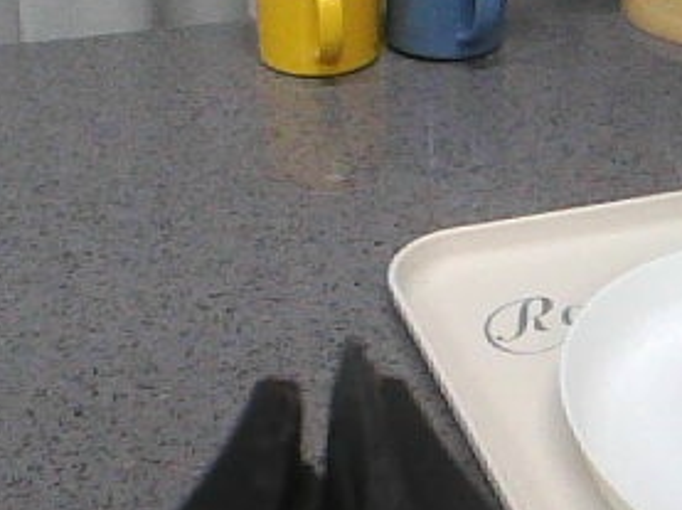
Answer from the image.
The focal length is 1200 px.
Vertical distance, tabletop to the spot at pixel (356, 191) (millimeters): 0
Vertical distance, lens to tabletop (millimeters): 249
